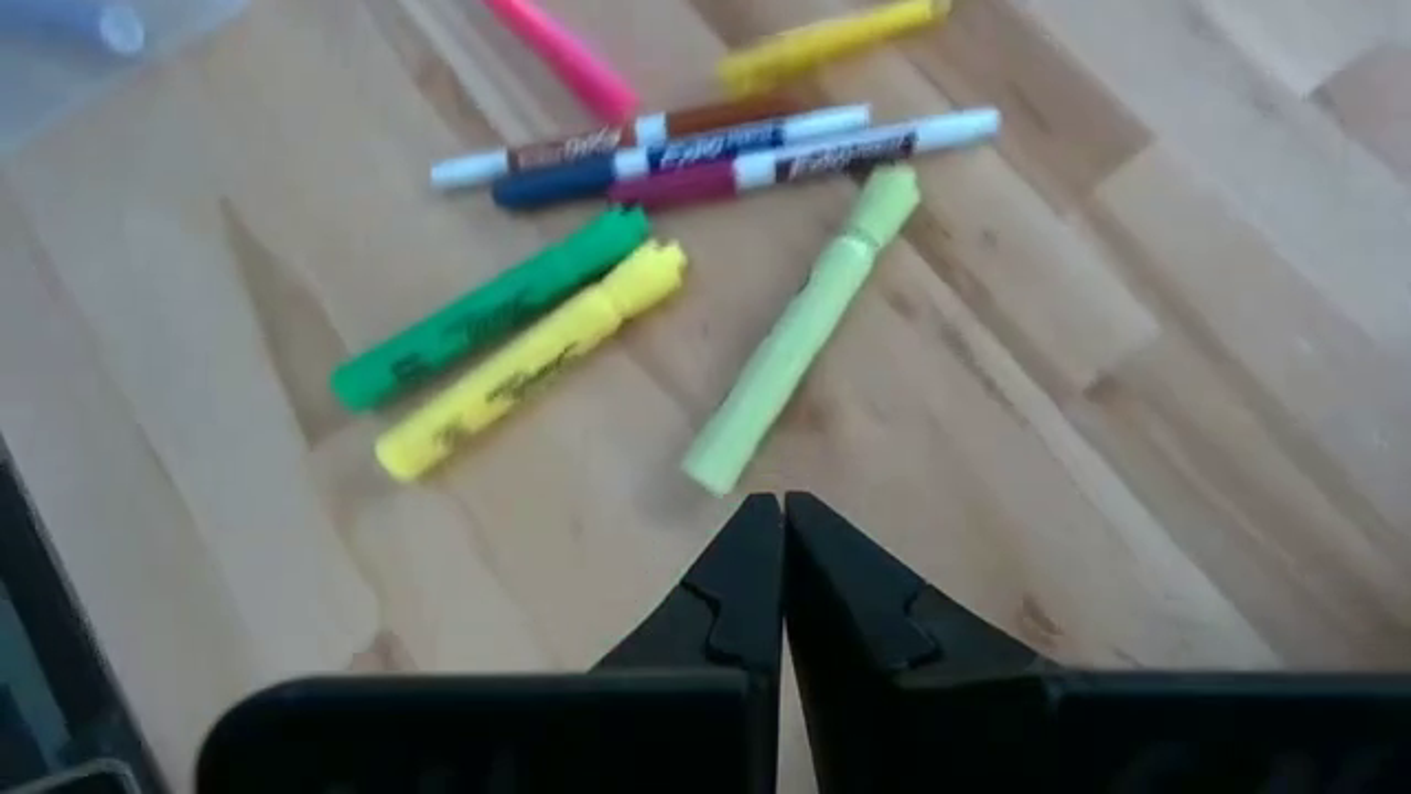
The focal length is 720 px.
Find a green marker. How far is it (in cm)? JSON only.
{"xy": [532, 287], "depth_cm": 24.2}
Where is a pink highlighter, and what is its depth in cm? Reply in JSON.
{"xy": [600, 87], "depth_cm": 26.2}
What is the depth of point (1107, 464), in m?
0.222
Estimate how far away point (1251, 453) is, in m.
0.217
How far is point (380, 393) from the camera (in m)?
0.246
